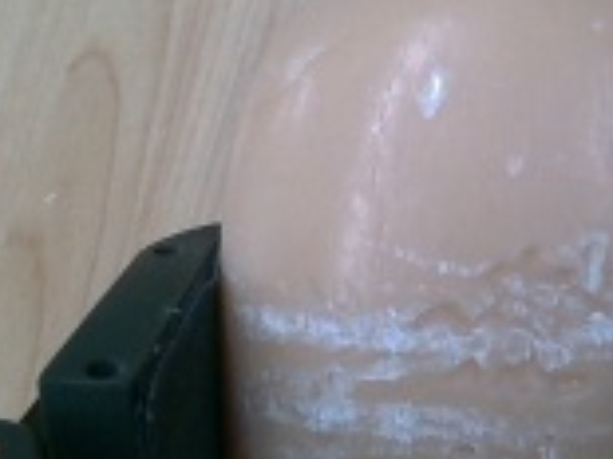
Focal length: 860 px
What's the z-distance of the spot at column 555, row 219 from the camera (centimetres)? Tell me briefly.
It's about 6.9 cm away.

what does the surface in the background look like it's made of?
It looks like light wood, or a wood-effect laminate.

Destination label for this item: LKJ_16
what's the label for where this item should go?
The destination label is LKJ_16.

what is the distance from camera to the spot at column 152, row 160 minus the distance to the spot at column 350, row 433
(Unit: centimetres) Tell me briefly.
About 11.7 cm.

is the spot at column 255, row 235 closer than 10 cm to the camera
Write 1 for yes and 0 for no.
1

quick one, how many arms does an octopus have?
An octopus has eight arms.

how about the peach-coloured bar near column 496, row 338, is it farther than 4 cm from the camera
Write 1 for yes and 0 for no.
1

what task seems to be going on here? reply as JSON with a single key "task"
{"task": "gripping or lining up on a rounded peach-coloured object"}

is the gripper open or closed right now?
I can't tell for sure, since only one black jaw is in view beside the object.

